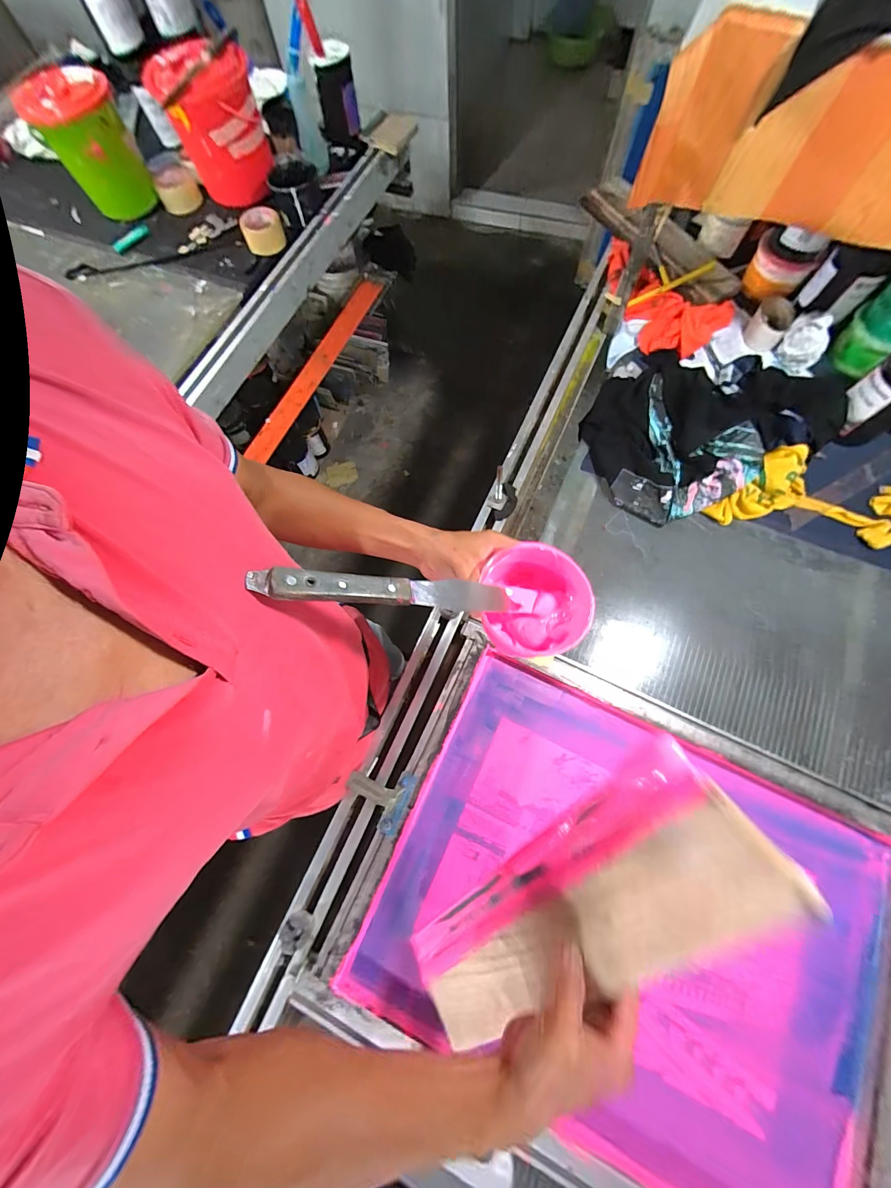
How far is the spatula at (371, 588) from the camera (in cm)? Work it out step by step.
Edges: (244, 580), (533, 603)
Actual span ≈ 26.0 cm
Span in the image = √((533 − 244)² + (603 − 580)²) = 290 px
Focal length ≈ 380 px
Depth = focal length × actual span ÷ span in the image = 380 × 26.0 ÷ 290 = 34.1 cm
